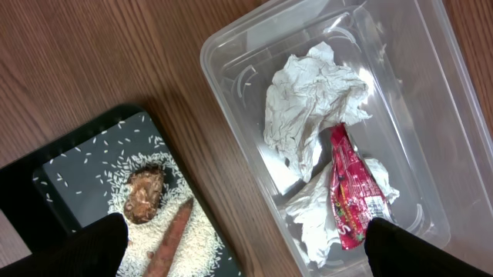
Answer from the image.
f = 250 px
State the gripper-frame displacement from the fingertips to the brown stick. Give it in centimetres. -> Left by 10.1 centimetres / down by 18.5 centimetres / forward by 12.3 centimetres
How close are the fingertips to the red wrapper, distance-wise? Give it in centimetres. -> 22.0 centimetres
